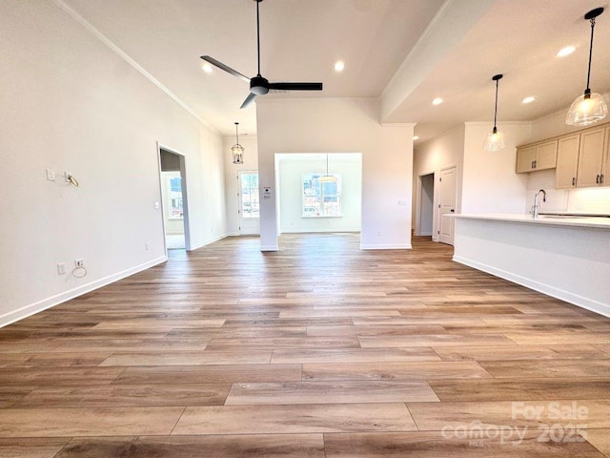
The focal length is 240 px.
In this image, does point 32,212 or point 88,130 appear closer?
point 32,212

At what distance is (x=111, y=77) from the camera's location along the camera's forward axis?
363 centimetres

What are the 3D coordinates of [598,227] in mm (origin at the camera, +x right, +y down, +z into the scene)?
(2822, -14, 2303)

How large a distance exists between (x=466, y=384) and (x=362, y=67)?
4675 mm

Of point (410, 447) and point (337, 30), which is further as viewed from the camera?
point (337, 30)

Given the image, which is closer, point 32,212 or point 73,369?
point 73,369

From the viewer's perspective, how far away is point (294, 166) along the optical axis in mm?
9359

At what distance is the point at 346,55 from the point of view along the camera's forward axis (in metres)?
3.87

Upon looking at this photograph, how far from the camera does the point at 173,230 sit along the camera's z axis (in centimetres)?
1002

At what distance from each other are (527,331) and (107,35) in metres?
6.10

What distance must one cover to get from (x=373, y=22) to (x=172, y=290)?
4.41 meters

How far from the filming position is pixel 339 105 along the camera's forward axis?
18.2ft

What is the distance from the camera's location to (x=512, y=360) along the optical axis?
167cm

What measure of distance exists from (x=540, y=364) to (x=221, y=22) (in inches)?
187

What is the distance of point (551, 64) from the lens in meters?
3.19

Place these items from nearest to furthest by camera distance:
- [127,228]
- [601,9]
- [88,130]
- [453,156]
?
[601,9] → [88,130] → [127,228] → [453,156]

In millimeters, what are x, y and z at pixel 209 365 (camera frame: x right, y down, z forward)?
(-665, 949, 1659)

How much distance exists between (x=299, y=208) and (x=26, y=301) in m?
7.71

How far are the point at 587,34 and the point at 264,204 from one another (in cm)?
536

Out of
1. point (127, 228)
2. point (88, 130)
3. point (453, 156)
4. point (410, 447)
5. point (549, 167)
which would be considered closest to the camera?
point (410, 447)

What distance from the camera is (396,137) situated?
222 inches

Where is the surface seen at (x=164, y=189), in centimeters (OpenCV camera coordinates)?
(-582, -164, 991)

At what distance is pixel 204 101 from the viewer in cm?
553
